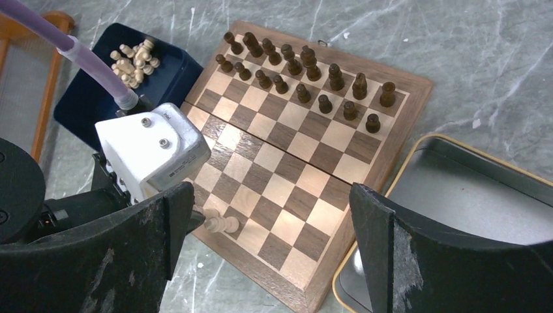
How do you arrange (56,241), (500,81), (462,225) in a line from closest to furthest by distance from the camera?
(56,241), (462,225), (500,81)

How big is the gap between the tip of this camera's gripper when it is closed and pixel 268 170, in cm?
18.9

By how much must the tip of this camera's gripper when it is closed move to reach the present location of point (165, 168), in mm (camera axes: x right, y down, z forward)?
(-60, -11, 12)

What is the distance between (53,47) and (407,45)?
65.0 centimetres

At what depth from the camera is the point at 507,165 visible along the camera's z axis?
0.240 metres

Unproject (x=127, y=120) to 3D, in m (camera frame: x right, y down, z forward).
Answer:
(-0.091, -0.021, 0.166)

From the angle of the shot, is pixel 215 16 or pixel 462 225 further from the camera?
pixel 215 16

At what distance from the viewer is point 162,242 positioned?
0.370 ft

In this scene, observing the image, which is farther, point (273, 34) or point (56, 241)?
point (273, 34)

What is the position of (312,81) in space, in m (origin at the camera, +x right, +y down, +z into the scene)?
(0.038, -0.091, 0.352)

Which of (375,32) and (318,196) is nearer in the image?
(318,196)

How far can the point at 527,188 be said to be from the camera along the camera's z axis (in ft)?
0.844

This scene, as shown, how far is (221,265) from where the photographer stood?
35.2 centimetres

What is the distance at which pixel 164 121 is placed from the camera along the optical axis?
0.169 meters

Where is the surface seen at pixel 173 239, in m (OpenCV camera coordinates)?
(-0.047, 0.037, 0.123)

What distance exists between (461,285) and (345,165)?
0.258 metres

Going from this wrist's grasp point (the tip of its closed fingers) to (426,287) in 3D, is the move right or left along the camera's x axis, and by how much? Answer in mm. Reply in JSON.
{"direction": "right", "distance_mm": 43}

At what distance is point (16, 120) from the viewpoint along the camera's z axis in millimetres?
543

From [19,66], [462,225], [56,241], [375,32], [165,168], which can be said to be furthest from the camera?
[19,66]

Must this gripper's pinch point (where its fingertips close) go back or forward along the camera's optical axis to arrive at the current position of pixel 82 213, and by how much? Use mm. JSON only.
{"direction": "forward", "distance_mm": 34}

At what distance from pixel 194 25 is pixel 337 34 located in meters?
0.245

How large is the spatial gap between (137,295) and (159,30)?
512 mm

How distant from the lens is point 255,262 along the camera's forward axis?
31.6 centimetres

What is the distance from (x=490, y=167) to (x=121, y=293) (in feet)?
0.991

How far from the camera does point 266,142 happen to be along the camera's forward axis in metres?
0.350

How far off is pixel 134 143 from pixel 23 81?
2.022ft

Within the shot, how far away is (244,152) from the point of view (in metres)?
0.354
